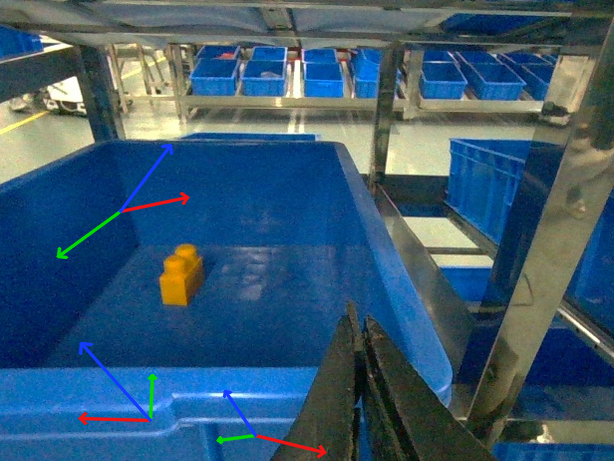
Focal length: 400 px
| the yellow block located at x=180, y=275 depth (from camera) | 494 millimetres. |
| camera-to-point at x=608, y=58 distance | 204 millimetres. |
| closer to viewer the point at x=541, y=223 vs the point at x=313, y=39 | The point at x=541, y=223. |
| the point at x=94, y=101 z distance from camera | 955 millimetres. |
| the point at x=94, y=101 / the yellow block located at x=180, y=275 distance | 673 millimetres. |
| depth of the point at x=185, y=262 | 505 millimetres. |
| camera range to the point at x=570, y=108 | 224 millimetres. |
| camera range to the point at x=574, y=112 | 222 millimetres. |
